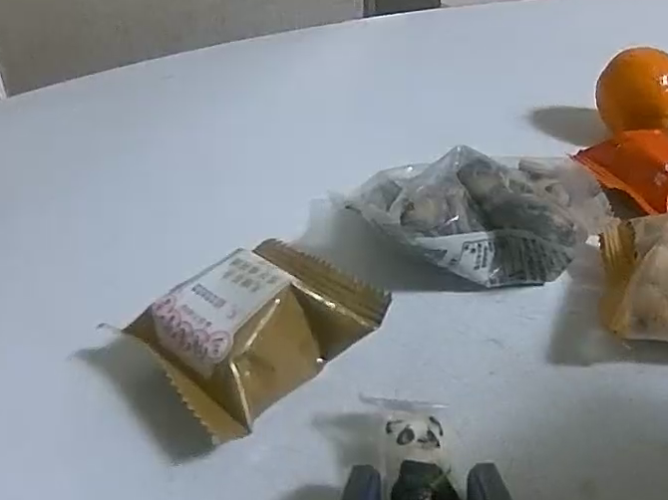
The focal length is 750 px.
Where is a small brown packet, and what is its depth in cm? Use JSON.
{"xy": [242, 333], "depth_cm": 18.2}
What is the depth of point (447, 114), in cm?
34.1
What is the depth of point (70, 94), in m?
0.376
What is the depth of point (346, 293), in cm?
20.5
